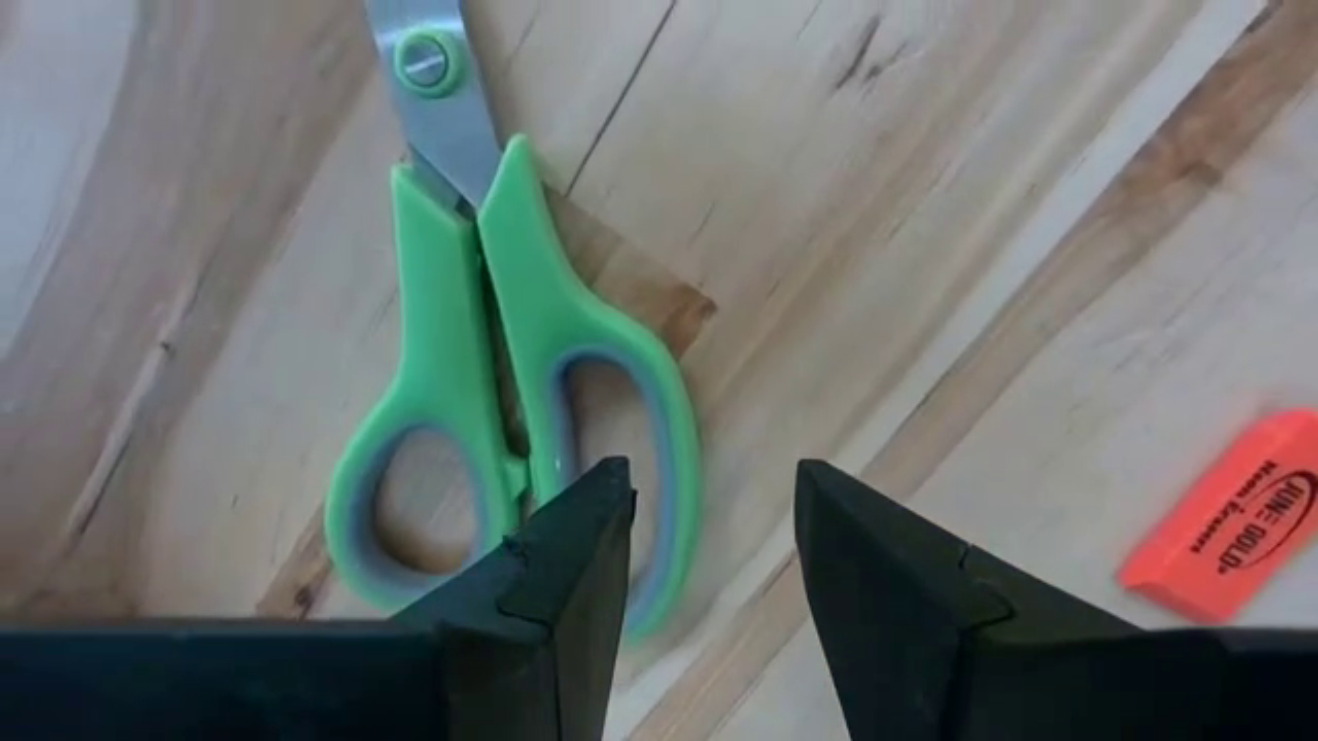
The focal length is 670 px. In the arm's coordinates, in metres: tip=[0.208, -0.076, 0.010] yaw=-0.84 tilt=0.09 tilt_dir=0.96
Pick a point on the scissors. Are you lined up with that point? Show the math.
Scissors: at (437, 309)
Going straight down, the gripper lands at: (714, 418)
Offset right in the picture ≈ -0.055 m
Offset up in the picture ≈ 0.027 m
Picture right, in the arm's axes = (cos(yaw), sin(yaw)) = (cos(-0.84), sin(-0.84)) = (0.667, -0.745)
Picture up, in the arm's axes = (-sin(yaw), cos(yaw)) = (0.745, 0.667)
Move = offset right × picture right + offset up × picture up = -0.055 × (0.667, -0.745) + 0.027 × (0.745, 0.667) = (-0.017, 0.059) m
Target = tip + move = (0.208, -0.076) + (-0.017, 0.059) = (0.191, -0.017) m
Distance to move = √((-0.017)² + 0.059²) = 0.061 m
Lined up (within 0.02 m)? 0.061 ≥ 0.02, so no
